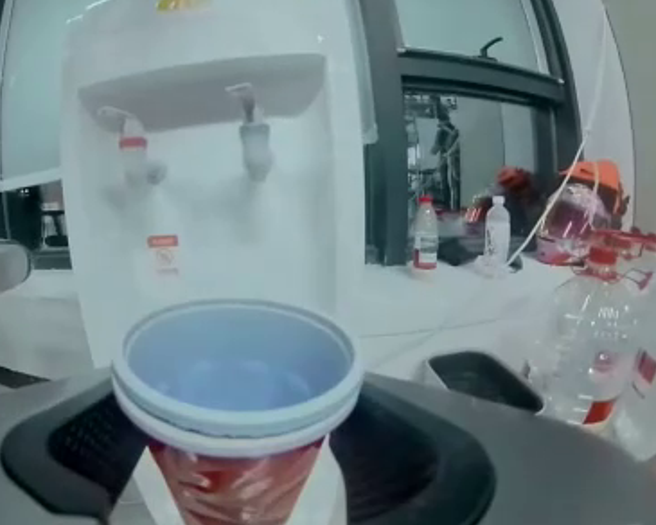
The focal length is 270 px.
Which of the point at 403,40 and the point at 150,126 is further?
the point at 403,40

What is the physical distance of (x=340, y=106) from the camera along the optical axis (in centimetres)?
22.8

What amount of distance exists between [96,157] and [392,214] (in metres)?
0.832

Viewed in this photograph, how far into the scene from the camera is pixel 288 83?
0.225 m

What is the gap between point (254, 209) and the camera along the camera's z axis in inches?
10.22

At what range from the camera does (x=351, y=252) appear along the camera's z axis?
0.258 m

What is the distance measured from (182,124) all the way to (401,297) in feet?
2.090

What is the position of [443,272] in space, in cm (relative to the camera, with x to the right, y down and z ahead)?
(36.4, 3.3, 88.3)

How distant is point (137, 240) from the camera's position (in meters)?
0.235

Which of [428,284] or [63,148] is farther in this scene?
[428,284]

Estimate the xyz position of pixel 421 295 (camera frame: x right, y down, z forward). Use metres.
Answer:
(0.243, 0.086, 0.729)

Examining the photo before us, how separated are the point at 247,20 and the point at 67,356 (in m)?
0.904

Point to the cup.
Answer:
(236, 414)

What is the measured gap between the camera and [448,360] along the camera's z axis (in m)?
0.716

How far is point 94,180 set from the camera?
7.73 inches

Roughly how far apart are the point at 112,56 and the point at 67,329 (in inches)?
29.24

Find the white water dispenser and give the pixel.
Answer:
(216, 142)

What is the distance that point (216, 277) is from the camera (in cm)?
26.6
